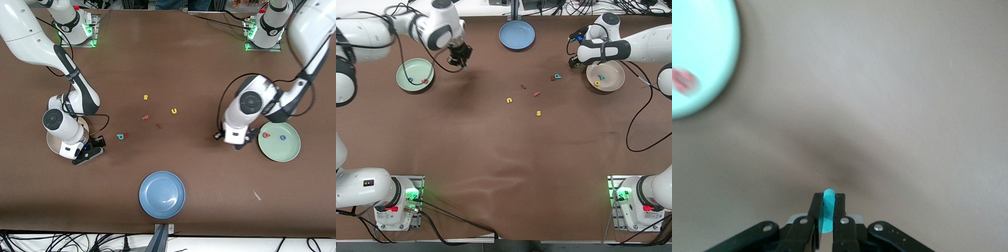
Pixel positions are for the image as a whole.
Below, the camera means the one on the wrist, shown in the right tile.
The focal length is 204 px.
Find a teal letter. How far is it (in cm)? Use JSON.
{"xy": [827, 210], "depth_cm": 15.1}
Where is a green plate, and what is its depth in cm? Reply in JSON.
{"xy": [703, 31], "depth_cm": 23.3}
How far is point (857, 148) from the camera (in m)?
0.256
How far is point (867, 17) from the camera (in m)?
0.233
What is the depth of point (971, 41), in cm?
23.6
